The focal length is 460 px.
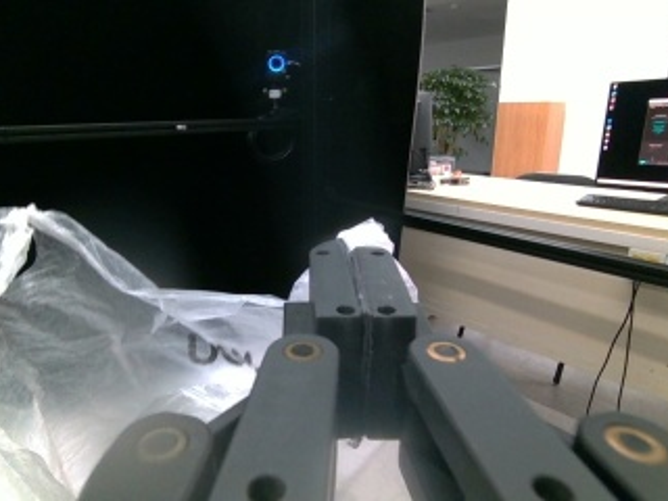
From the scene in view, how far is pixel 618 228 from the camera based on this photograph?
1.35m

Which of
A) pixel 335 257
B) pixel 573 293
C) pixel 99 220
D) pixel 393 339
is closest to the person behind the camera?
pixel 393 339

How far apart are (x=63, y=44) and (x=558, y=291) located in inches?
64.77

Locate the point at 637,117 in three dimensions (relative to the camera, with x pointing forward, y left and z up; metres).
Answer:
(1.625, -1.047, 0.459)

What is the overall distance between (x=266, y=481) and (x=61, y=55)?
1.35 m

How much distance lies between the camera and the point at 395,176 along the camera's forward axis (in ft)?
4.74

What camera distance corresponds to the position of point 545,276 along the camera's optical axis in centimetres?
159.2

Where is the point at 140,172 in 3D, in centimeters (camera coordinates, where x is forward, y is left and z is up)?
(127.9, 55.9, 22.7)

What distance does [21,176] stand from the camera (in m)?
1.06

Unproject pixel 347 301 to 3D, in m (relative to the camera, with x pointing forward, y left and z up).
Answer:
(0.088, -0.002, -0.010)

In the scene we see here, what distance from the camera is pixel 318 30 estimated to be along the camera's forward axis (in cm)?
149.5

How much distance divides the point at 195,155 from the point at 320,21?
0.60 m

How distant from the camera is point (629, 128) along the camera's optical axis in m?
1.64

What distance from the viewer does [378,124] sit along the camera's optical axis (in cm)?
144.1

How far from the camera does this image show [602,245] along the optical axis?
53.72 inches

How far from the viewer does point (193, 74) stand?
1.36m

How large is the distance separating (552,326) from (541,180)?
2.975 feet

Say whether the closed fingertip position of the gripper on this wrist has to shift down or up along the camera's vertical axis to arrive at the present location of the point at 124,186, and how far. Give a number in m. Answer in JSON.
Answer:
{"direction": "up", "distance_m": 0.187}

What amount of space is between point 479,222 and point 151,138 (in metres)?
1.09

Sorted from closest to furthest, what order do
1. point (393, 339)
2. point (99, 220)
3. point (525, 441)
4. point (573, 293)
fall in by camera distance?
point (525, 441)
point (393, 339)
point (99, 220)
point (573, 293)

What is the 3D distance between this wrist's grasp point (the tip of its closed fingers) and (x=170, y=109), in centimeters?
137.8

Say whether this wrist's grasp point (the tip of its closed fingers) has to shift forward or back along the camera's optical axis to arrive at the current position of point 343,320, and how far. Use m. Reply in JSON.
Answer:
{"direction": "back", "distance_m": 0.030}

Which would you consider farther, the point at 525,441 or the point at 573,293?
the point at 573,293

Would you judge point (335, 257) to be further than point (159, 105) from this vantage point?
No

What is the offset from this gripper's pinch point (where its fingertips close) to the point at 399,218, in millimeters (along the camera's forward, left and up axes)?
(1362, -207, 110)

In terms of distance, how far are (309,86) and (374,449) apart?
1.25m

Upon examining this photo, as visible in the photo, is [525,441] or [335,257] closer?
[525,441]
